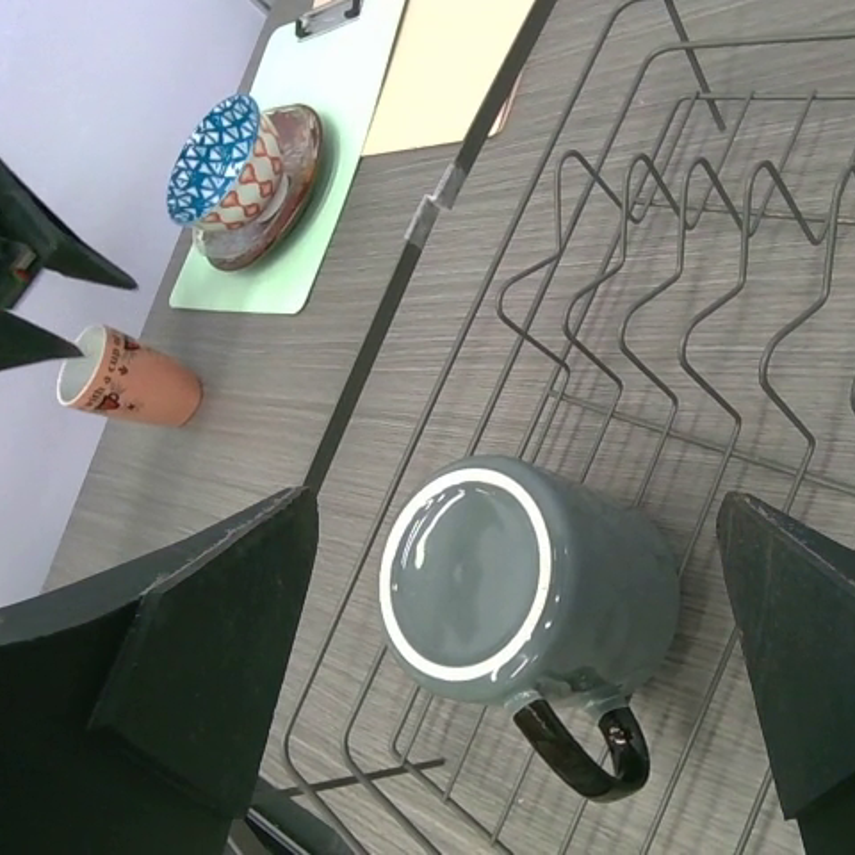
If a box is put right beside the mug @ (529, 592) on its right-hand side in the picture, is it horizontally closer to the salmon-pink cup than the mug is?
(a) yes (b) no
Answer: (b)
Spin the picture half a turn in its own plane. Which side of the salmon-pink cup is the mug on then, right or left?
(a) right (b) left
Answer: (b)
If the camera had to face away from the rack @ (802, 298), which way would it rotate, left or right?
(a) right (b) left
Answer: (b)
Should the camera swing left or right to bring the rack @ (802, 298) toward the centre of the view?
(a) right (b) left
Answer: (a)
